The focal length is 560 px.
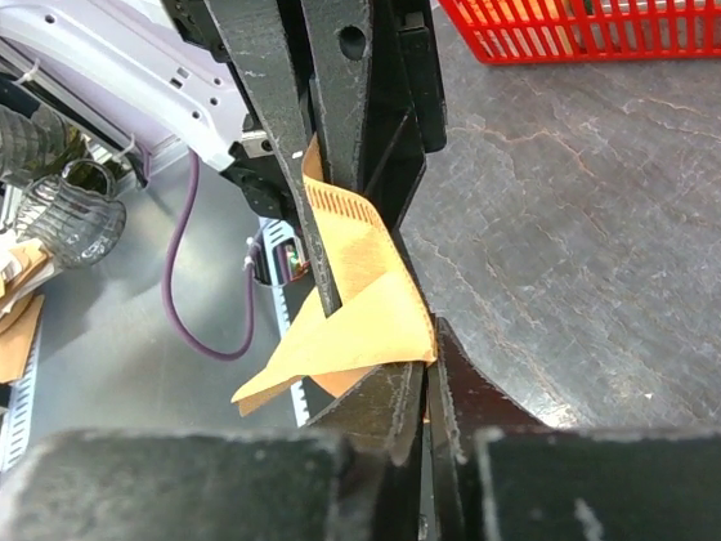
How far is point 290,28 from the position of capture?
0.156m

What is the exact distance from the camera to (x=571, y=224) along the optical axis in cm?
45.8

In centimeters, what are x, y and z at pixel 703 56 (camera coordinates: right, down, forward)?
(30.4, -19.1, 45.1)

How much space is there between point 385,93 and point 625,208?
33.5cm

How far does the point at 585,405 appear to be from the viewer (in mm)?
387

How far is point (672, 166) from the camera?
433mm

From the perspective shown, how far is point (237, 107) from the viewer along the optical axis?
465 mm

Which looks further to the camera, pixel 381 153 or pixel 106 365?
pixel 106 365

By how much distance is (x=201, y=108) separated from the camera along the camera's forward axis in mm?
451

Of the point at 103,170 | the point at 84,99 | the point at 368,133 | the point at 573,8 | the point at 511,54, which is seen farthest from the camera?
the point at 103,170

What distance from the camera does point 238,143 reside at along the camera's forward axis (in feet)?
1.519

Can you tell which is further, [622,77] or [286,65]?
[622,77]

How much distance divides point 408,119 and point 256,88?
0.056 meters

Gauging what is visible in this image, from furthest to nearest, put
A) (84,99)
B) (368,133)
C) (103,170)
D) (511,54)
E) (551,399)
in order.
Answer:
1. (103,170)
2. (84,99)
3. (511,54)
4. (551,399)
5. (368,133)

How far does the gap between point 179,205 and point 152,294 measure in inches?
5.02

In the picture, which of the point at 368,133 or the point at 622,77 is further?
the point at 622,77

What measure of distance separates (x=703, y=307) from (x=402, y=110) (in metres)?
0.310

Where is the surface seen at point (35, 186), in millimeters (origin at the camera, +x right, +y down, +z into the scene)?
(-407, -108, 757)

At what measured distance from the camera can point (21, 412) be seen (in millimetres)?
711

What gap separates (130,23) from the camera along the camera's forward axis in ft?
1.424

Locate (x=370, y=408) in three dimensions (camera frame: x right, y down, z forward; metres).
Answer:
(0.002, 0.021, 0.086)

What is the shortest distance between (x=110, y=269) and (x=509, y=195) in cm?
52.9

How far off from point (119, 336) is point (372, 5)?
2.037 ft
